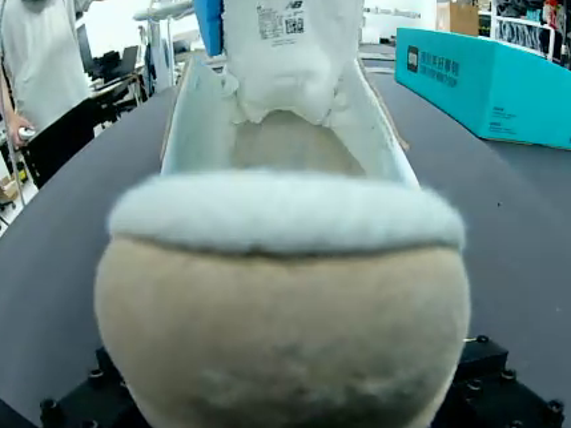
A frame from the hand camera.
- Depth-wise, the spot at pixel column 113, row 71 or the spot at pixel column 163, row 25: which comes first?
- The spot at pixel column 163, row 25
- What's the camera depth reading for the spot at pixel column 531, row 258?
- About 0.5 ft
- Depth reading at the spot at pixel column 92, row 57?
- About 8.7 ft
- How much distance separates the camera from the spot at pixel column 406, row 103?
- About 1.4 ft
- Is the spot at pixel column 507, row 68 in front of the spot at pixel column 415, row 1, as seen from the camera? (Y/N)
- Y
